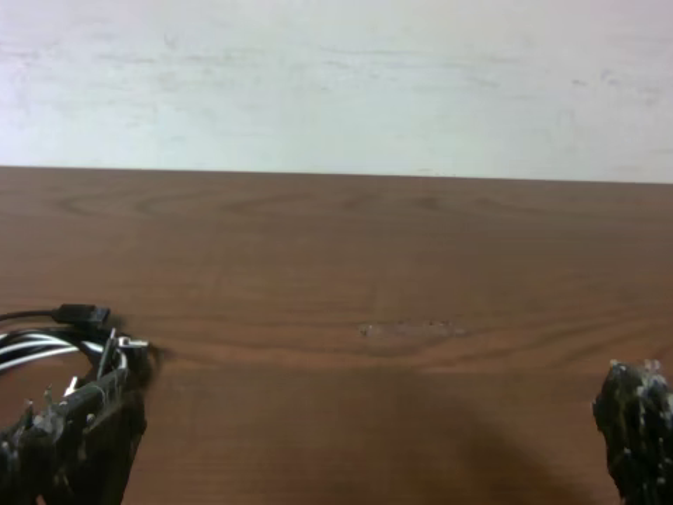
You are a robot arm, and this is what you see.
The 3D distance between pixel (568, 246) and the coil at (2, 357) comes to 50.1 cm.
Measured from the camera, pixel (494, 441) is 27.4 cm away.
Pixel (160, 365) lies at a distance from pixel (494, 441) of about 23.1 cm.
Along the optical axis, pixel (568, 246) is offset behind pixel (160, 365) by 13.6 cm.
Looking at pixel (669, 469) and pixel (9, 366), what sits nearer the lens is pixel (669, 469).
